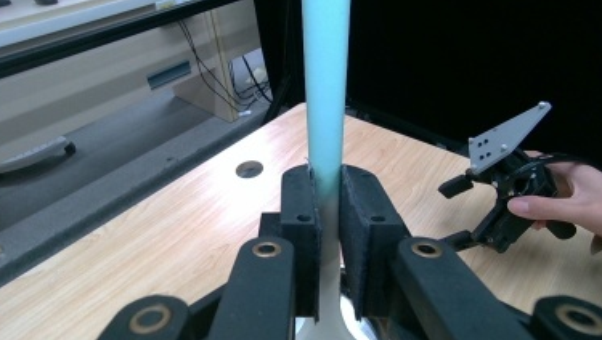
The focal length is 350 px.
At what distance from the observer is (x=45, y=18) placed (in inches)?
43.42

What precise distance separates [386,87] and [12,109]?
4.235 ft

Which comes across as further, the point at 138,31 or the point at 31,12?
the point at 31,12

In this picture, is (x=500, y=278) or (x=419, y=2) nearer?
(x=500, y=278)

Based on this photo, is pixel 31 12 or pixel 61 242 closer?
pixel 31 12

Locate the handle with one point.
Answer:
[325, 79]

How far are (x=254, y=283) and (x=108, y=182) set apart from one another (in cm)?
172.1

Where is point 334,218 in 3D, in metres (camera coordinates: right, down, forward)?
(0.011, 0.016, 0.113)

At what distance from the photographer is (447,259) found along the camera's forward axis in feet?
0.218

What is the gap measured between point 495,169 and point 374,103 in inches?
41.16

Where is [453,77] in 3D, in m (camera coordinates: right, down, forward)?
(0.471, -0.285, 1.092)

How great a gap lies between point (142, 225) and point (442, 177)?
18.87 inches

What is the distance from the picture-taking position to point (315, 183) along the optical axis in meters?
0.104

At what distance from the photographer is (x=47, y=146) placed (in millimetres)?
1612

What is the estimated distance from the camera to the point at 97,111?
134.5 cm

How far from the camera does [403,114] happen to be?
132.2cm

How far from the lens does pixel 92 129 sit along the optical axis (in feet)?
6.282

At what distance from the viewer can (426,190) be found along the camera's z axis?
547 millimetres
